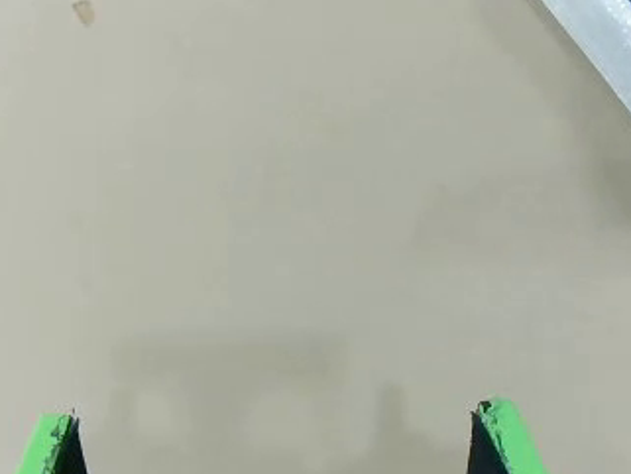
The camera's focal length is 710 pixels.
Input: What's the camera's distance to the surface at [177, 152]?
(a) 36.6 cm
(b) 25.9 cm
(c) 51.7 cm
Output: b
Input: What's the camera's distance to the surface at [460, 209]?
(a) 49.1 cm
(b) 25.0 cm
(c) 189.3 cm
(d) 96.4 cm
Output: b
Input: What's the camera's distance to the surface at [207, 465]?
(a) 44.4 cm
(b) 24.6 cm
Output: b
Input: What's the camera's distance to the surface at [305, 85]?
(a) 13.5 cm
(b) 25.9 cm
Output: b
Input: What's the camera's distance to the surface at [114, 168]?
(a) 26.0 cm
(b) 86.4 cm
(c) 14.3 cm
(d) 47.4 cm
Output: a
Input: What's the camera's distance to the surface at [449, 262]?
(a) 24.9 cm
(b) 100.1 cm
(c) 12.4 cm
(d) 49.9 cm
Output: a
